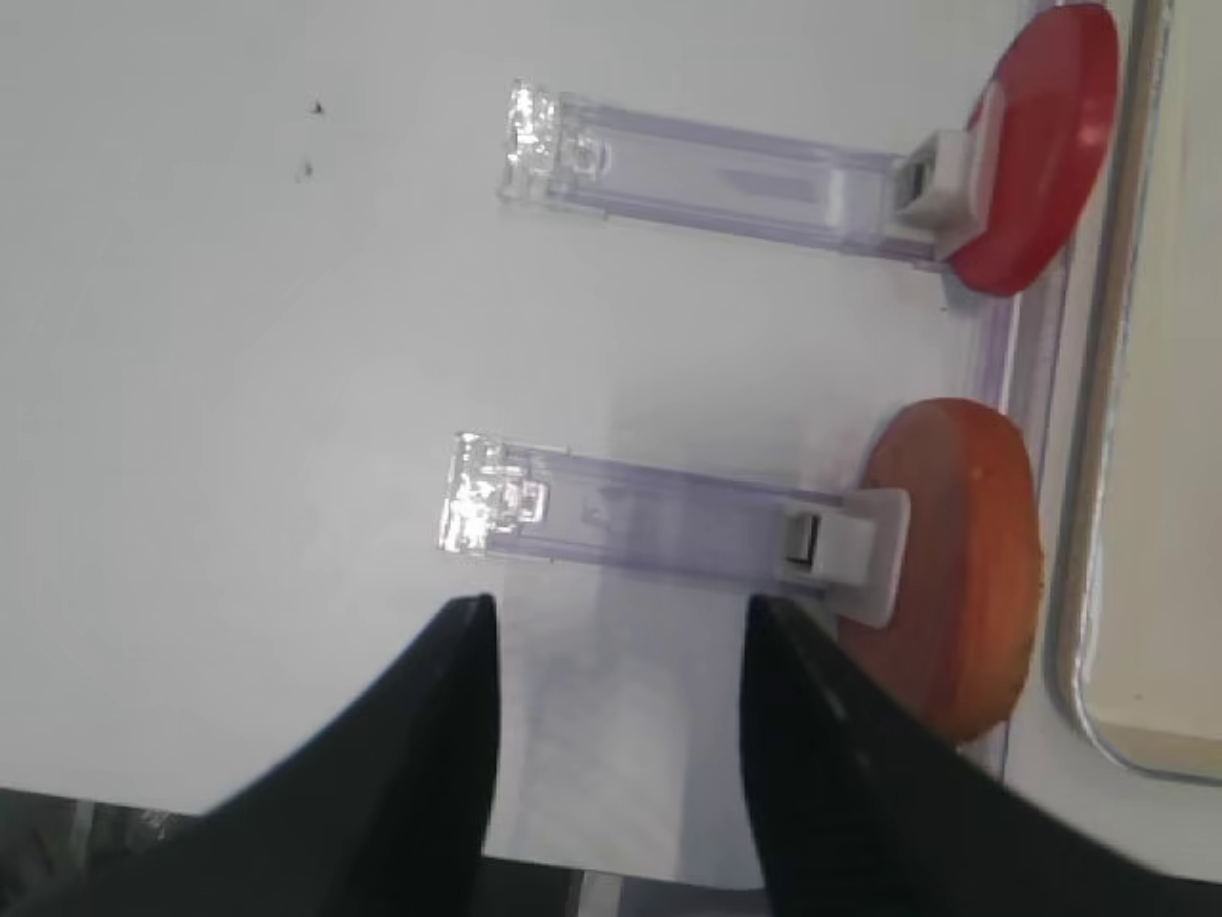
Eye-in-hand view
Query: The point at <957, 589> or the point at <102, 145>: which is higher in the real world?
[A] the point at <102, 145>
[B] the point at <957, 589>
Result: B
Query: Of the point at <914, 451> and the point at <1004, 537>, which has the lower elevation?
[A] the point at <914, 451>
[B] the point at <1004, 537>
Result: A
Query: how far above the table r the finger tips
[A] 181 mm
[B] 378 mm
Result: A
